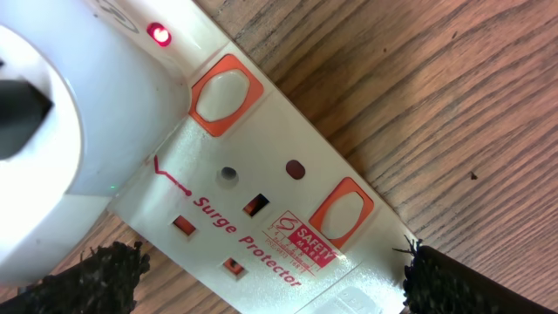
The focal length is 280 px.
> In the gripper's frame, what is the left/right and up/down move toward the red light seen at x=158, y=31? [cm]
Move the gripper 3.1 centimeters left and 7.0 centimeters up.
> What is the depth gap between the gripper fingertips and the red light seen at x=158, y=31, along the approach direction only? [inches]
About 0.4 inches.
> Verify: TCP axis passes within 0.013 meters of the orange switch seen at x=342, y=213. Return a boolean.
false
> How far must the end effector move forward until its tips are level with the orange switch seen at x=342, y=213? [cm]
Estimated 0.6 centimeters.
